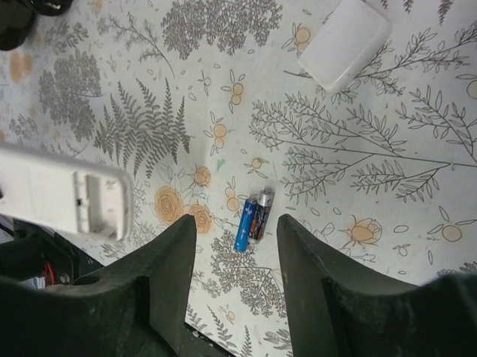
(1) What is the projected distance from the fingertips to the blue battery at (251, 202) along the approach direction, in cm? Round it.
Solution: 6 centimetres.
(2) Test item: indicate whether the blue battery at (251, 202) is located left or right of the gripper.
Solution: Right.
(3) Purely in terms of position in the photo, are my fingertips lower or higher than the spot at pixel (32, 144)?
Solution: Lower.
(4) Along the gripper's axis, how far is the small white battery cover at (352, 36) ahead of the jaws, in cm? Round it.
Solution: 10 centimetres.
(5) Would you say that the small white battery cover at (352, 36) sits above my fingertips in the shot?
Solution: Yes.
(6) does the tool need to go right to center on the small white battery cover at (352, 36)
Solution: Yes.
